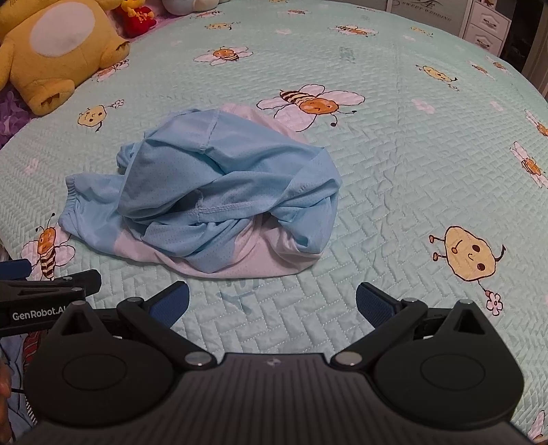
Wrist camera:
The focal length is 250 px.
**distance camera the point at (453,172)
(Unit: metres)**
0.315

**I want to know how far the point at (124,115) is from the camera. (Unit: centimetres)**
41.0

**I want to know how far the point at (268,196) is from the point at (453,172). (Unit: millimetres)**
291

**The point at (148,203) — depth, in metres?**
0.228

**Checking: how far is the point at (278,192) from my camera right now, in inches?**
10.0

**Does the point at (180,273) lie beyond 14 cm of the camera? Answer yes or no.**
yes

